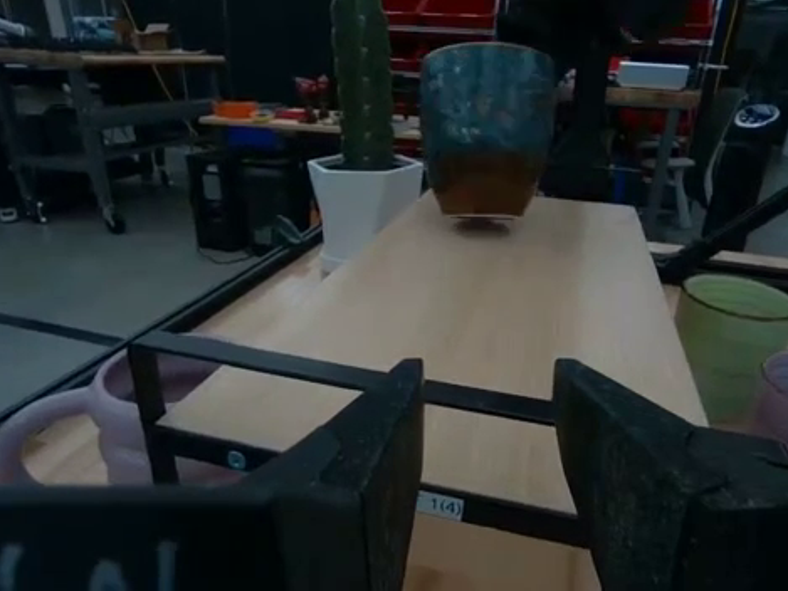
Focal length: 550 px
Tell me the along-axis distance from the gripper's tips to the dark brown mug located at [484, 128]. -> 26.8 centimetres
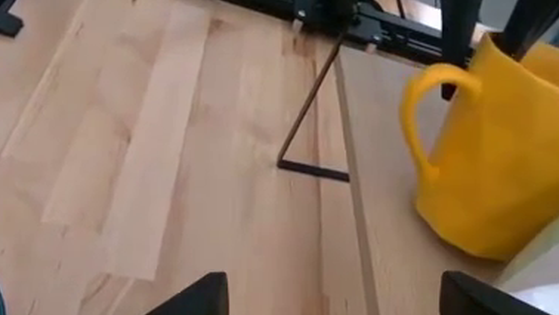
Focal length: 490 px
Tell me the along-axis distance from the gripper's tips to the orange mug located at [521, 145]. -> 12.1 centimetres
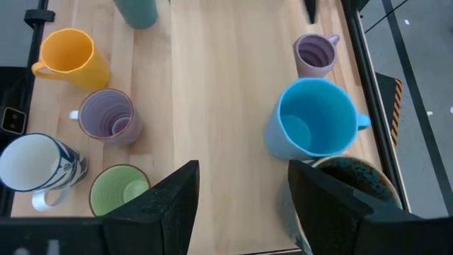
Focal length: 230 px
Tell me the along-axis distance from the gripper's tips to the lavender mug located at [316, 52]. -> 38.6 centimetres
